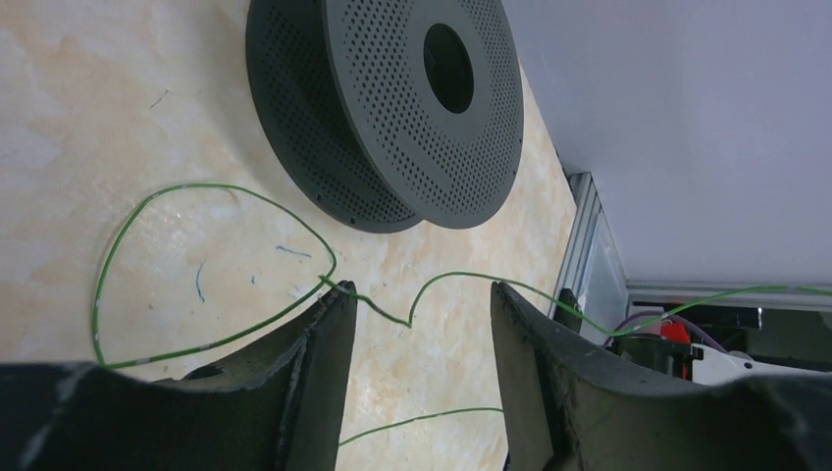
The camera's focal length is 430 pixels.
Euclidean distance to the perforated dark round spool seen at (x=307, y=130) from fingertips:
15 cm.
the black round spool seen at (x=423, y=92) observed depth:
24 cm.
